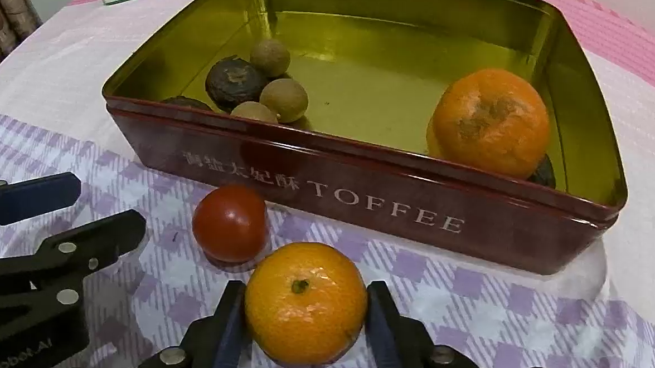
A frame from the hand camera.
| the orange at x=306, y=292 width, estimated | 4 centimeters |
| closer one (the dark wrinkled fruit at x=234, y=81, the orange at x=306, y=292) | The orange |
